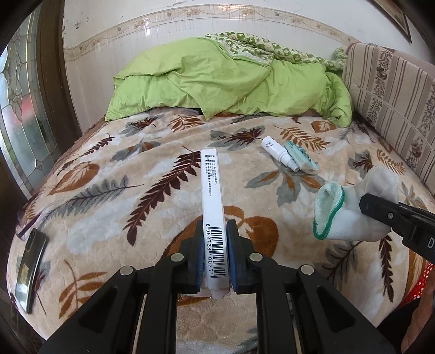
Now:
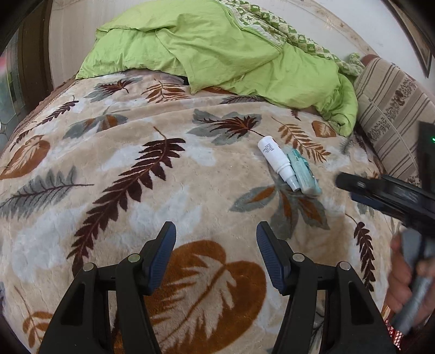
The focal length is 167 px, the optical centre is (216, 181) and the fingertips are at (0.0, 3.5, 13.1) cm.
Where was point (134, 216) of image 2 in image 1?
[176, 197]
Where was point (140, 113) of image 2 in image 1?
[170, 139]
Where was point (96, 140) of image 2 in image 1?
[141, 157]
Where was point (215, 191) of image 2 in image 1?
[232, 177]
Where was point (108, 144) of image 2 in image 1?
[150, 159]
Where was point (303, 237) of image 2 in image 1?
[306, 200]
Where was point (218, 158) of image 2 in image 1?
[233, 159]
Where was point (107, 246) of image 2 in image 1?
[156, 216]
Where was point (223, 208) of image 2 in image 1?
[239, 187]
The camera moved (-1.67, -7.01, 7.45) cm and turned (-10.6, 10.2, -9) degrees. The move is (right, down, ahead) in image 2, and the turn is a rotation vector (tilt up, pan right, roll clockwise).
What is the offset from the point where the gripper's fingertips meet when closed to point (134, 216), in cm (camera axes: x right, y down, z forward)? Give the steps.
Match in image 1: (176, 197)
Lens distortion: large, but it mostly cancels out here
With the camera's turn undone = (176, 197) rotated by (10.6, -10.2, 9) degrees = (143, 157)
Shift in y = 157 - 216 = -59 px
Pixels from centre = 157 - 181 = -24 px
Depth = (focal length · move down - pixels from centre · move ahead) / shift = (167 · (-7.01) - (-24) · 7.45) / (-59) = (-1170.67 - (-178.8)) / (-59) = -991.87 / (-59) = 16.8 cm
Right of the camera ≈ -9.1 cm
Down from the camera ≈ 3.9 cm
Offset = (right, down, depth) - fingertips = (-9.1, 3.9, 16.8) - (0.0, 3.5, 13.1) = (-9.1, 0.4, 3.7) cm
Between the fingers? no
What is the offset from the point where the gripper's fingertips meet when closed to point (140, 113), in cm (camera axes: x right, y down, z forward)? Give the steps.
Match in image 1: (170, 139)
Lens distortion: too large to triangulate
Depth by eye ≈ 27.3 cm
Right of the camera ≈ -14.2 cm
Down from the camera ≈ -12.6 cm
Offset = (right, down, depth) - fingertips = (-14.2, -12.6, 27.3) - (0.0, 3.5, 13.1) = (-14.2, -16.1, 14.2) cm
Between the fingers? no
